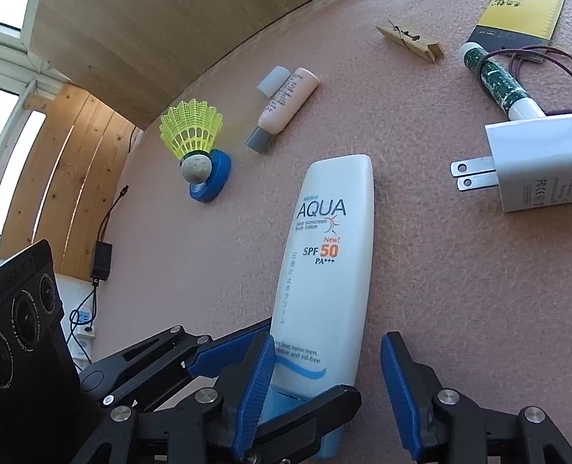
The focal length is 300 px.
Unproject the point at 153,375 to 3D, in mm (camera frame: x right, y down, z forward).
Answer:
(-69, 69, 125)

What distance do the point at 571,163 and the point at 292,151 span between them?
0.169 meters

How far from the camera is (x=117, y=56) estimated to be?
16.46 inches

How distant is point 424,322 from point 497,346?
0.108 feet

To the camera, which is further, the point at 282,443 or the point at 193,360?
the point at 193,360

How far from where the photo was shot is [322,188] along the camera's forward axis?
14.0 cm

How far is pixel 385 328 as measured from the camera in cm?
12.0

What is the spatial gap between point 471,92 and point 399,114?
0.043m

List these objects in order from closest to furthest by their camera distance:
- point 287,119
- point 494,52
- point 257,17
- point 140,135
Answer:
1. point 494,52
2. point 287,119
3. point 257,17
4. point 140,135

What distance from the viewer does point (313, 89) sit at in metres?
0.204

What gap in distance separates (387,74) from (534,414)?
0.191 metres

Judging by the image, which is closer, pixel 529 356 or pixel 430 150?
pixel 529 356

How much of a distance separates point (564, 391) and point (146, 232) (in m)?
0.435

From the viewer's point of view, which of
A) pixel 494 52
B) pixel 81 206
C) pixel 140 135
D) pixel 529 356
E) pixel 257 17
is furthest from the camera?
pixel 140 135

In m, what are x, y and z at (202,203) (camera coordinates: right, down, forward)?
(-0.079, -0.028, 0.274)

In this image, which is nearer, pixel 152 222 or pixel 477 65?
pixel 477 65

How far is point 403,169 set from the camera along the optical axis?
13.8 cm

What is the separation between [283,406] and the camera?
11.3 cm

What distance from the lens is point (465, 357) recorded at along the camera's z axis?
0.092 meters

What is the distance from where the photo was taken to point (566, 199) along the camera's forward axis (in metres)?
0.074

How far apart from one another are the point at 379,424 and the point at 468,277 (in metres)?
0.076

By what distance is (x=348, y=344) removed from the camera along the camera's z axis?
0.357 ft

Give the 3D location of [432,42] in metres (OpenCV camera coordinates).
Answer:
(0.079, -0.114, 0.133)
